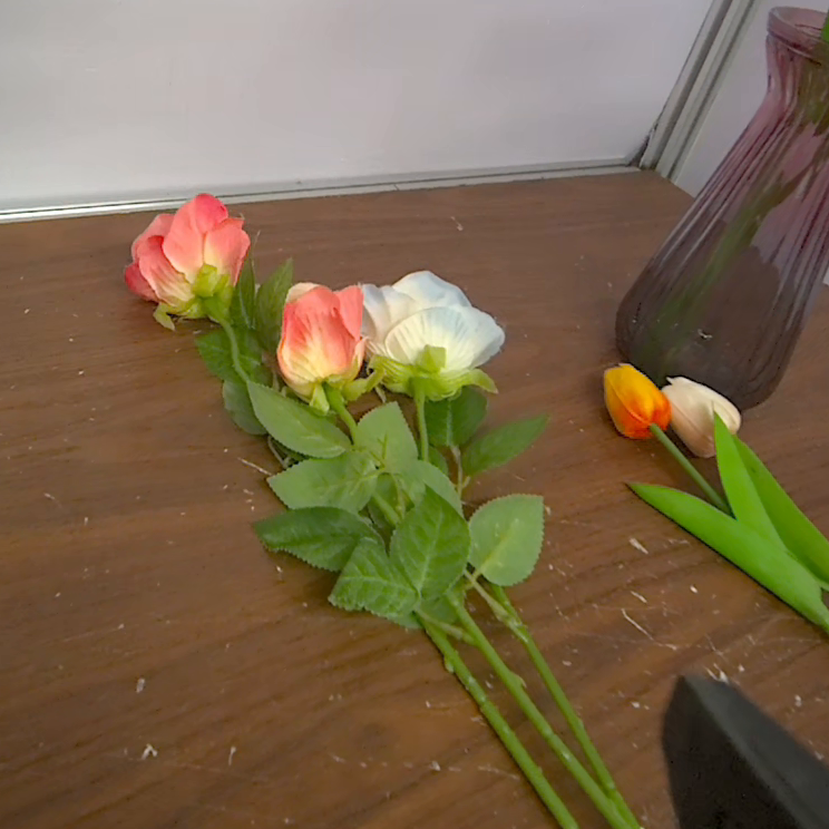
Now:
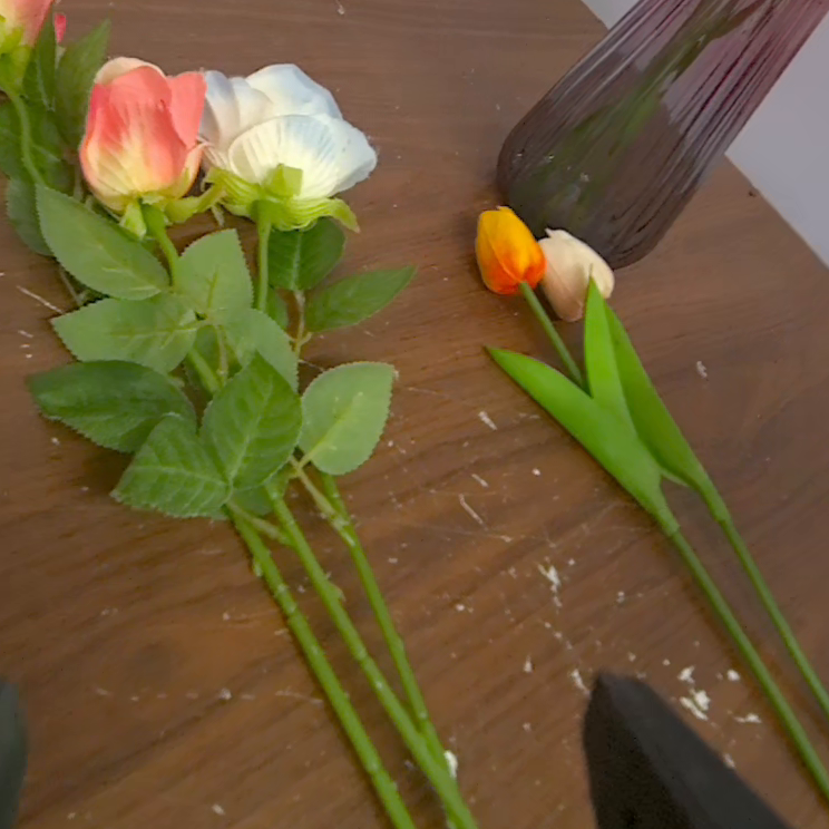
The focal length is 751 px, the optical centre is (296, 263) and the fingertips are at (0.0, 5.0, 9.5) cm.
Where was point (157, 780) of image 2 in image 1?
out of view
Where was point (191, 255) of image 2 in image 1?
[365, 423]
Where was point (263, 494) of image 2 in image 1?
[446, 602]
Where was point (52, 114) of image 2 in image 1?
[253, 330]
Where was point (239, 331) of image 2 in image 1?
[410, 478]
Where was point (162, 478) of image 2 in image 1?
[365, 585]
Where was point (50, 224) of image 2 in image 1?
[260, 407]
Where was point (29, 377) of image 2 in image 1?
[254, 523]
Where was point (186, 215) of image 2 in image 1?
[357, 394]
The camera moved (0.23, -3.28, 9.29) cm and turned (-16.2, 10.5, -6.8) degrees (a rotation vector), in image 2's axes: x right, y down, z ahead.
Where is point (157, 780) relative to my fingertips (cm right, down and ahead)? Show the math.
In image 1: out of view, so can't triangulate
Depth ≈ 21.4 cm
Right of the camera ≈ -4.0 cm
Down from the camera ≈ 13.7 cm
From the fingertips = (right, down, depth) − fingertips = (-4.0, 13.7, 21.4) − (0.0, 5.0, 9.5) = (-4.0, 8.7, 11.9) cm
Would the fingertips close on that exact spot? no
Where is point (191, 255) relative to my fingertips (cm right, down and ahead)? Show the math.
In image 1: (365, 423)
Lens distortion: small, but non-square pixels can throw off triangulation
Depth ≈ 31.5 cm
Right of the camera = (x − centre x) × depth ÷ focal length = (191 − 296) × 31.5 ÷ 751 = -4.4 cm
Down from the camera = (y − centre y) × depth ÷ focal length = (255 − 263) × 31.5 ÷ 751 = -0.3 cm
From the fingertips = (right, down, depth) − fingertips = (-4.4, -0.3, 31.5) − (0.0, 5.0, 9.5) = (-4.4, -5.3, 22.0) cm
Would the fingertips close on that exact spot? no
